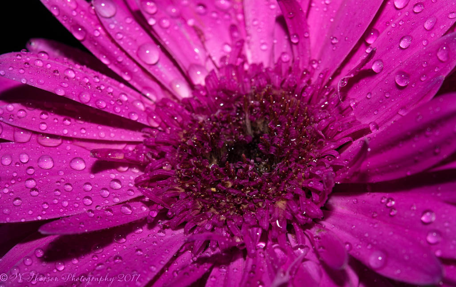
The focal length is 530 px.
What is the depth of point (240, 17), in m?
0.117
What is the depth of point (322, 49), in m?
0.105
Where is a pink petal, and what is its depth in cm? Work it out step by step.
Location: (96, 219)
Edges: (39, 230), (148, 209)
Span in the image = √((148 - 39)² + (230 - 209)²) = 111 px
Real span ≈ 1.8 cm
Depth = focal length × real span / span in the image = 530 × 1.8 / 111 = 8.6 cm
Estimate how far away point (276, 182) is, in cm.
9.5
